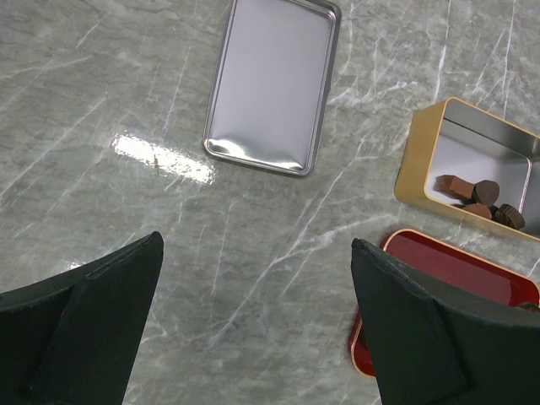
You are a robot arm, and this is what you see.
### For this image, determine the depth of the spot at (445, 46). Report lengths in centimeters. Number only.
40.6

### What distance separates the spot at (50, 213) from the camera in centimeters? Number only.
29.7

### Any idea how far the spot at (445, 46) is from the spot at (67, 169) in centimeters? Number only.
44.8

